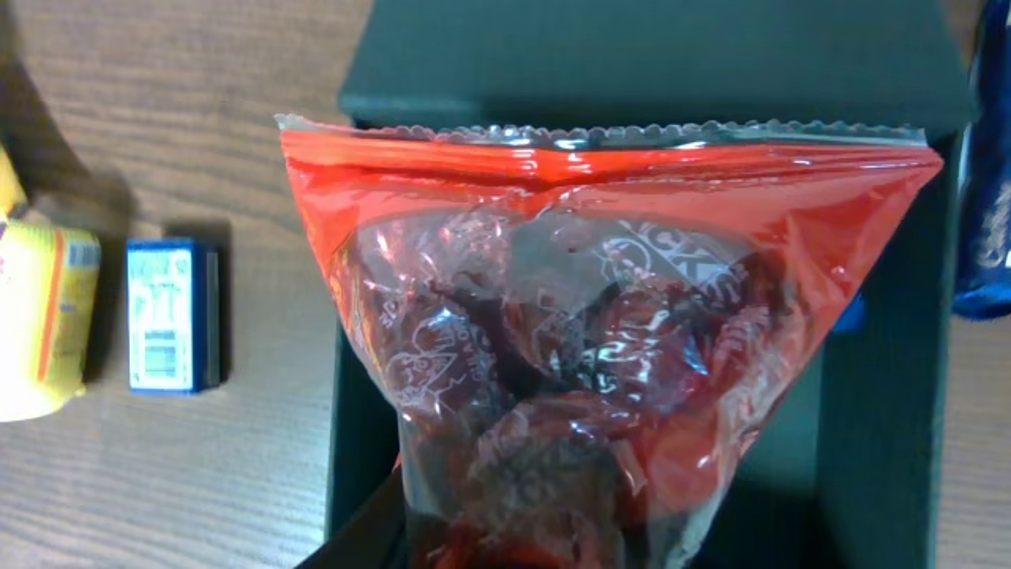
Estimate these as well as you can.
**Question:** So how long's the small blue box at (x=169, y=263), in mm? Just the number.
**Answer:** 75

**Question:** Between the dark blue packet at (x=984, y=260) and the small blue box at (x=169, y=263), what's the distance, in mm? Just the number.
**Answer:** 362

